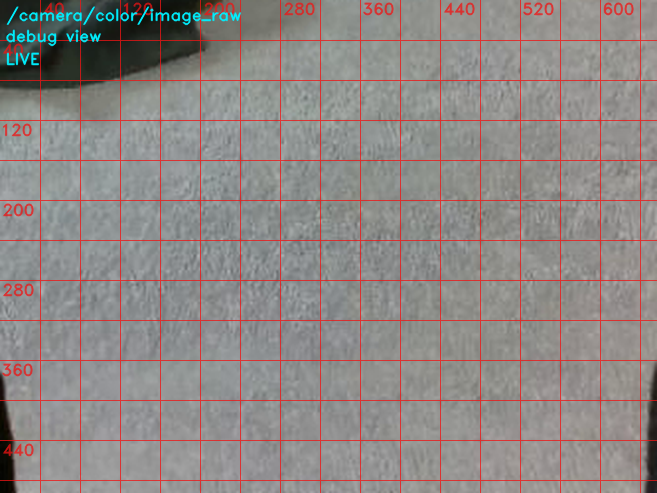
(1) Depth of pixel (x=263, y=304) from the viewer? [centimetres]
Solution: 39.1 centimeters.
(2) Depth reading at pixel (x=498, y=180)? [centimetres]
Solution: 41.6 centimeters.
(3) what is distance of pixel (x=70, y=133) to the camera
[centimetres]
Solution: 45.5 centimeters.
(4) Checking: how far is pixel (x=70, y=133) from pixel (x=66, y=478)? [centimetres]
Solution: 15.1 centimeters.
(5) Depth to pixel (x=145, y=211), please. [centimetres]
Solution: 42.0 centimeters.
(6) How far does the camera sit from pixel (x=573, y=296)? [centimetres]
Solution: 38.2 centimeters.
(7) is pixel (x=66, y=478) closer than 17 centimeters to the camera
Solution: No.
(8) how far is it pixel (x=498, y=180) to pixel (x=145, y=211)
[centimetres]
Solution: 12.3 centimeters.
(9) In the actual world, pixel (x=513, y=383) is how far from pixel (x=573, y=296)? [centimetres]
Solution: 3.7 centimeters.
